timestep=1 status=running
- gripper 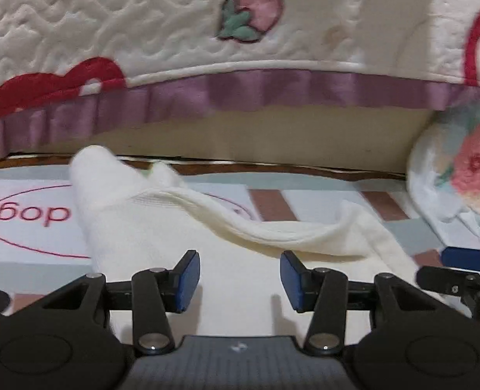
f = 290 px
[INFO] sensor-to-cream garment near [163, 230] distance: 22.4 cm
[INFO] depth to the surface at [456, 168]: 48.8 cm
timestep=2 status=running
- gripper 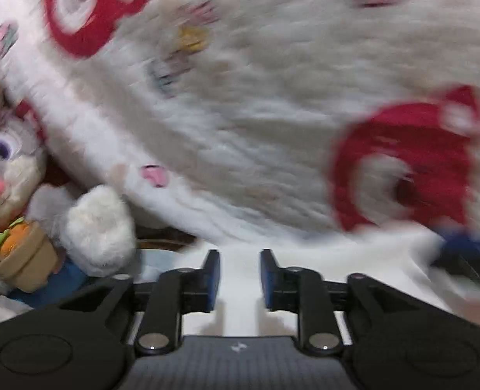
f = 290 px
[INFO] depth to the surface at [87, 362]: 5.0 cm
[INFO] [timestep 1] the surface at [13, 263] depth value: 18.2 cm
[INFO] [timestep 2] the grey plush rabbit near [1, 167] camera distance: 30.9 cm
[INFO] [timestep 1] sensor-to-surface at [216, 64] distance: 29.6 cm
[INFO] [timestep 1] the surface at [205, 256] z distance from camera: 22.7 cm
